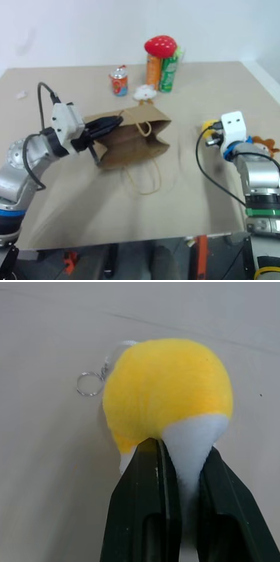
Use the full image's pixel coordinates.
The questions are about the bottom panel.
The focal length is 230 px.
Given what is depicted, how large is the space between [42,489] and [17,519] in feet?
0.049

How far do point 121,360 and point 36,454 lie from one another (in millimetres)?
63

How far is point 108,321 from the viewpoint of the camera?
0.176 m

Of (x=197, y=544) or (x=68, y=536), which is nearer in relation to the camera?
(x=197, y=544)

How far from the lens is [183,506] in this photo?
64 millimetres

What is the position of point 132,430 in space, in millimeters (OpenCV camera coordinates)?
(-3, 3, 90)

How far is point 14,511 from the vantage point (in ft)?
0.335

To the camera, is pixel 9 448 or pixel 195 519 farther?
pixel 9 448

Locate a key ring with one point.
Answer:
(88,383)

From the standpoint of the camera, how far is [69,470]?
0.113 m

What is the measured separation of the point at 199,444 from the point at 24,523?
8.4 cm

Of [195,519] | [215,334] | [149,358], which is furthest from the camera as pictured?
[215,334]

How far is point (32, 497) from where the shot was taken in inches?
4.17

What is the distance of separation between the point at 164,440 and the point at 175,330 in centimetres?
13.7

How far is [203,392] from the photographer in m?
0.070

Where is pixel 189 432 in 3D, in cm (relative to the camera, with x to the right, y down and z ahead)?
(1.4, 0.3, 6.7)

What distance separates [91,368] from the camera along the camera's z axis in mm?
149

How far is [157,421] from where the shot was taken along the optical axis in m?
0.076
